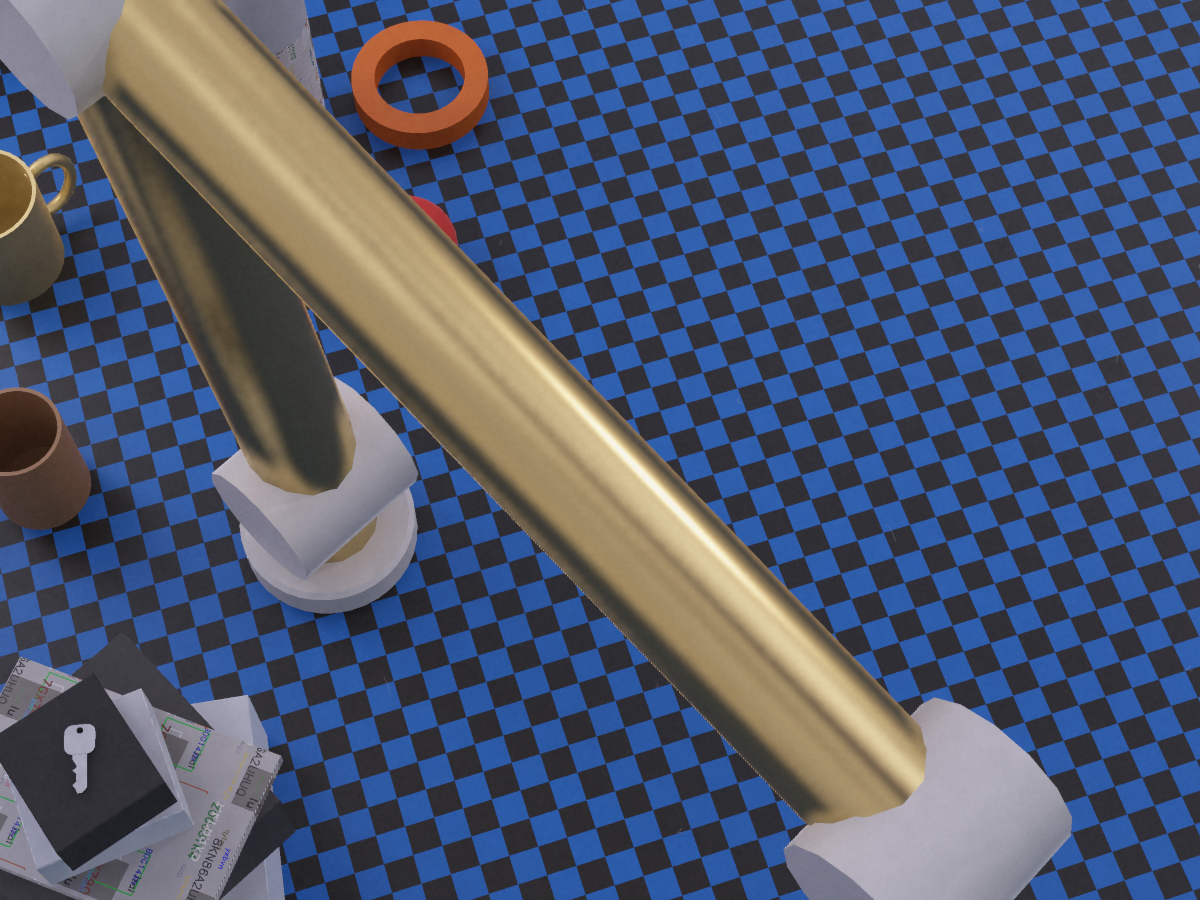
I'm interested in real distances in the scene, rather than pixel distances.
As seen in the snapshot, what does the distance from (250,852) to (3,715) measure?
180 mm

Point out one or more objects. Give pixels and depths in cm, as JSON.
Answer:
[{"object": "box", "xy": [111, 774], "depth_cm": 119.0}, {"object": "key", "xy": [80, 751], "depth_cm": 119.3}]

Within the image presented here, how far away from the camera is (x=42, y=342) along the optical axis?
5.295 feet

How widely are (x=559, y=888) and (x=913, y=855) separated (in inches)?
19.60

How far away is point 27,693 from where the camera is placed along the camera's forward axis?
4.253 feet

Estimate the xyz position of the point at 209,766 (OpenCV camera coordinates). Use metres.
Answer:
(-0.246, 0.199, 1.276)

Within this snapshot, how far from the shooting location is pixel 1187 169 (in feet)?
5.55

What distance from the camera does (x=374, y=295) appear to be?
0.99 metres

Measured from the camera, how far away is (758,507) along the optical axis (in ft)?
5.11

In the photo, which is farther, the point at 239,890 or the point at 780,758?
the point at 239,890

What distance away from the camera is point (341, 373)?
5.262ft

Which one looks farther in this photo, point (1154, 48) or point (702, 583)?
point (1154, 48)

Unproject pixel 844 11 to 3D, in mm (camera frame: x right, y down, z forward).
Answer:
(212, -381, 1759)

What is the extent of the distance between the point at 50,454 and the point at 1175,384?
0.87m

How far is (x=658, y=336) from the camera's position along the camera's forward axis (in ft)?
5.32

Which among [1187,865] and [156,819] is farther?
[1187,865]

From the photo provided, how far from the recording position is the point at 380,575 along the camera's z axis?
1495 mm

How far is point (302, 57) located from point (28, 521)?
1.362 ft
